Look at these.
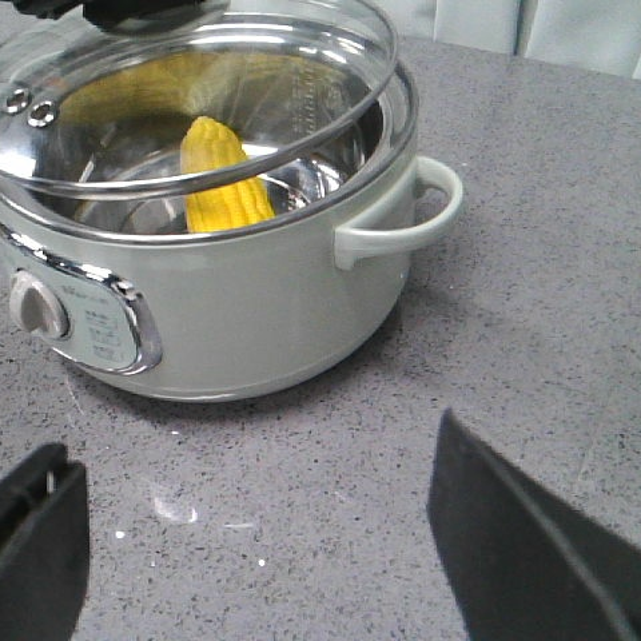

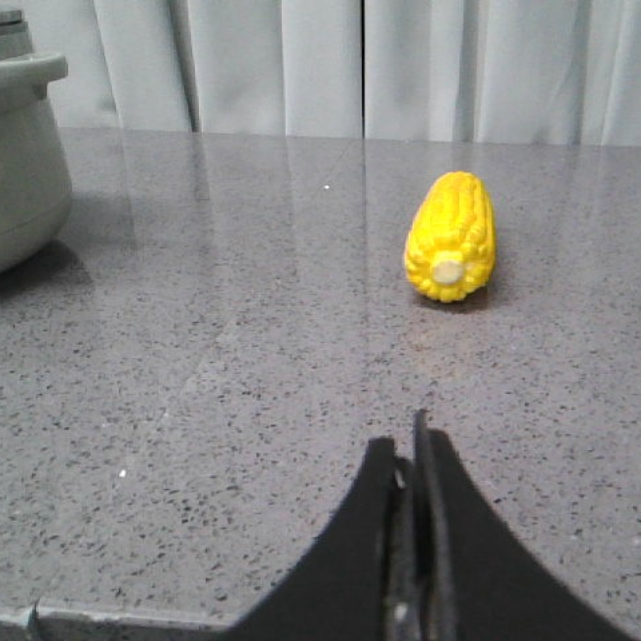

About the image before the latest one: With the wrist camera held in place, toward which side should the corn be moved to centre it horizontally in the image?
right
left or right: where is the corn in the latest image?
right
